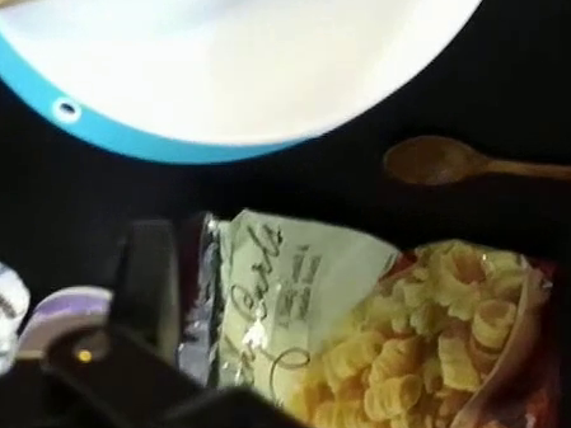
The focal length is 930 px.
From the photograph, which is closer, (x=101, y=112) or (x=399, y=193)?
(x=101, y=112)

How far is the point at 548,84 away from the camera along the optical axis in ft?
2.079

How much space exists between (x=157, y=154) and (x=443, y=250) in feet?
0.868

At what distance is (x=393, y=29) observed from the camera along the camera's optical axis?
500 millimetres

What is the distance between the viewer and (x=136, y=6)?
1.781ft

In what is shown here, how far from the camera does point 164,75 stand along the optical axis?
1.720ft

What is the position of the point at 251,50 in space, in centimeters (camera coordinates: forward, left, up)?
(54.6, 2.0, 9.7)

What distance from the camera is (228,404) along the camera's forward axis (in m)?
0.098

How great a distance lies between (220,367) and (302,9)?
0.288 meters

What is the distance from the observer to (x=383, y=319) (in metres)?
0.683

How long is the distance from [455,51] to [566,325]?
24.3 cm

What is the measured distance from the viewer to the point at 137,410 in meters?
0.102

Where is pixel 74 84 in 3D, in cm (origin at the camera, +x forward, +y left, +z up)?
(49.4, 11.3, 7.0)

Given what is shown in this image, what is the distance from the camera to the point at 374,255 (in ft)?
2.241

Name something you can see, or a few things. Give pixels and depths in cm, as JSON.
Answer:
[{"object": "brown wooden spoon", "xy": [561, 173], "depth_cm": 66.2}, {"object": "pasta bag", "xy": [408, 352], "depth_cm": 69.2}, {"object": "large white bowl", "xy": [280, 51], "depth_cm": 54.1}]

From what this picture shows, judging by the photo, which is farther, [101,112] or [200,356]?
[200,356]

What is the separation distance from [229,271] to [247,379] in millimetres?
83

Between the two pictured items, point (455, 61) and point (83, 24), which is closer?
point (83, 24)
